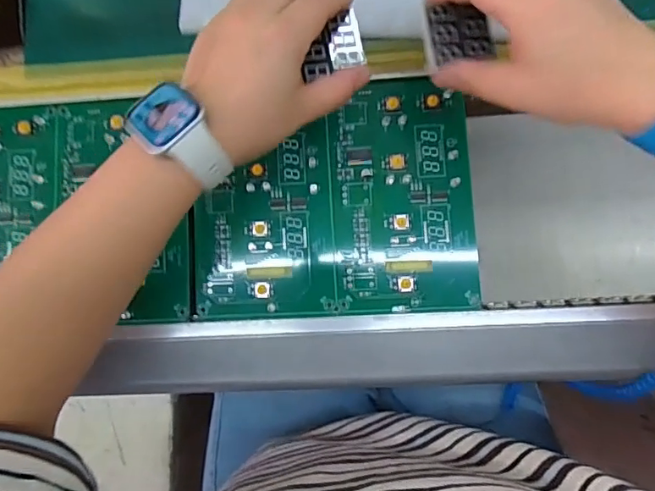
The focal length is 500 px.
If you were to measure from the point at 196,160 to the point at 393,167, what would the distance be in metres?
0.163

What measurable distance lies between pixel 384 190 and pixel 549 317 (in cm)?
13.9

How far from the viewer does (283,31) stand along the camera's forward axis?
0.850 feet

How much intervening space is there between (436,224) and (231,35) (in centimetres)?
19.5

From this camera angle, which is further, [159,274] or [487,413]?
[487,413]

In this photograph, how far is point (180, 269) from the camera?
1.177ft

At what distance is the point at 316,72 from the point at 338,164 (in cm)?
8.5

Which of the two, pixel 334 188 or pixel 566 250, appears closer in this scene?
pixel 334 188

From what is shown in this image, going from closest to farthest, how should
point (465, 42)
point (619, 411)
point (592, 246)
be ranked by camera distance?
point (465, 42)
point (592, 246)
point (619, 411)

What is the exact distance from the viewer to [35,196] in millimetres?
360

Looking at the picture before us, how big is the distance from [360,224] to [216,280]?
113 millimetres

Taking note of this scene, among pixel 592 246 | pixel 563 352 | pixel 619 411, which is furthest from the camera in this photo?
pixel 619 411

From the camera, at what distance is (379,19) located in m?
0.369

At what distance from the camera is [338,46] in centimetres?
30.0

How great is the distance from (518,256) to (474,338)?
0.523 ft

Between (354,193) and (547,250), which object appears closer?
(354,193)

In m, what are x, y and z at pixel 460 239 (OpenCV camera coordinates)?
(0.093, -0.005, 0.365)

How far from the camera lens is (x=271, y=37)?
10.02 inches

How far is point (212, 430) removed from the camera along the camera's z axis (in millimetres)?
509

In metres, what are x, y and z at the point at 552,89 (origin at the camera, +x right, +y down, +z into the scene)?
(0.116, -0.082, 0.269)

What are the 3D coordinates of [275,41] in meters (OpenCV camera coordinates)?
(-0.028, -0.107, 0.256)

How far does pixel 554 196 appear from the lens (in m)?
0.475

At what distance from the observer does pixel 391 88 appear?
0.373 m
